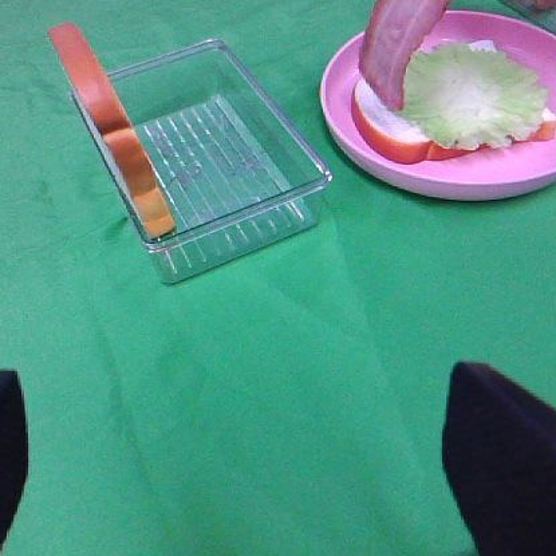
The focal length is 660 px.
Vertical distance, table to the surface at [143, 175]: 6.2 centimeters.
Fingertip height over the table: 24.4 centimeters.
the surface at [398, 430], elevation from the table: 0.0 centimeters.
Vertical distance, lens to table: 35.6 centimeters.
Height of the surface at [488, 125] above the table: 2.5 centimeters.
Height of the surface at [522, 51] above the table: 1.6 centimeters.
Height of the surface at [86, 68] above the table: 13.0 centimeters.
